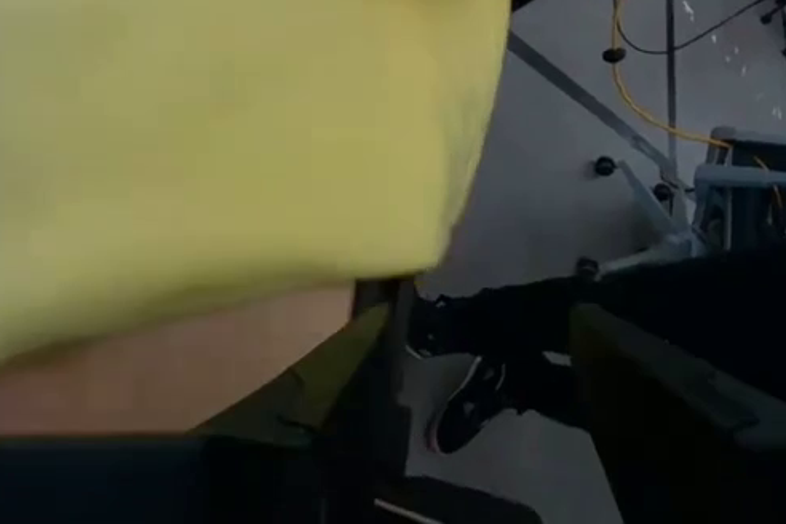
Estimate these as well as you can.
**Give me the fingertip distance to the yellow cloth at (210, 107). Reply in plain English.**
My estimate: 0.087 m.

